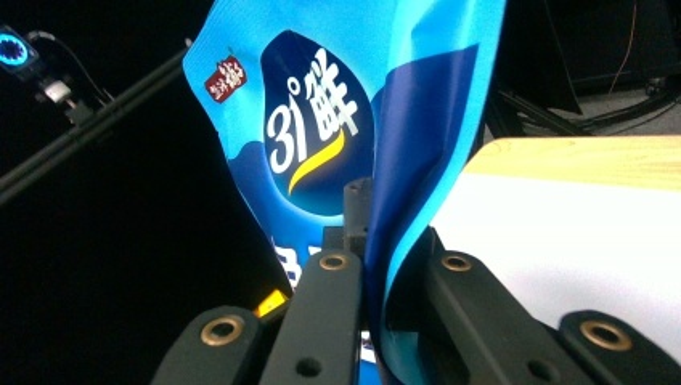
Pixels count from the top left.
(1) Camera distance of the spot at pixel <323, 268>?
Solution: Approx. 72 millimeters.
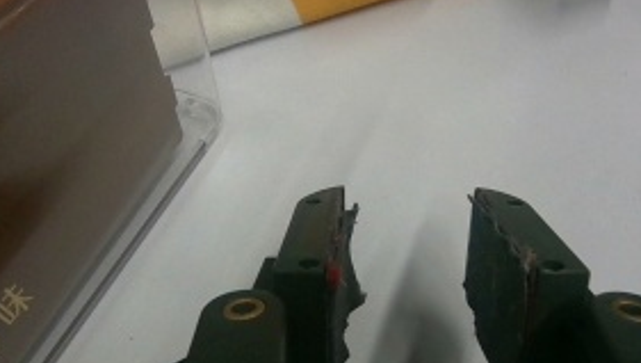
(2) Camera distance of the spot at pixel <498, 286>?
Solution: Approx. 77 millimeters.
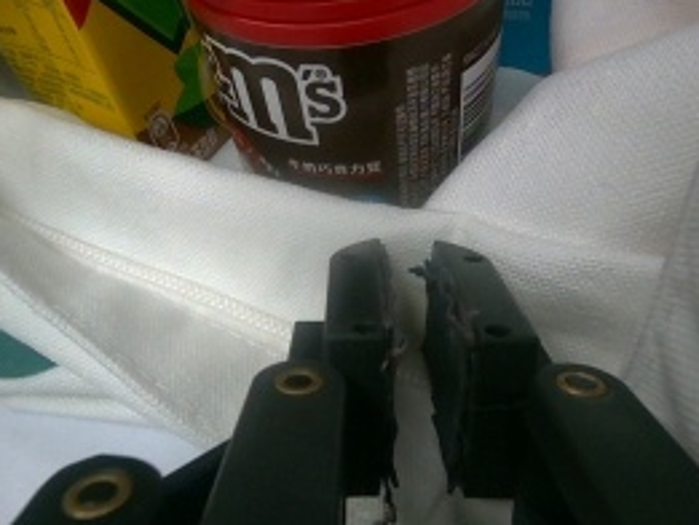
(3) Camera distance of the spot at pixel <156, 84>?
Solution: Approx. 146 millimeters.
